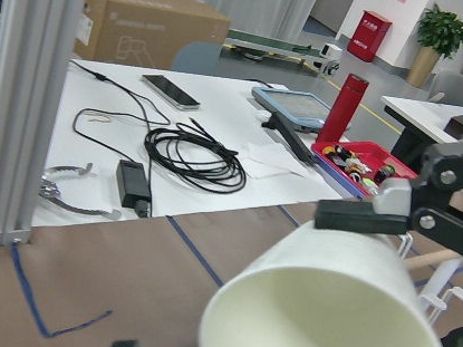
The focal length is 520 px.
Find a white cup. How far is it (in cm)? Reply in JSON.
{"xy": [319, 340], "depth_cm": 21.7}
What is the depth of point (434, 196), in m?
0.210
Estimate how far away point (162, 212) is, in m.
0.923
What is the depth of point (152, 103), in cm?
127.6
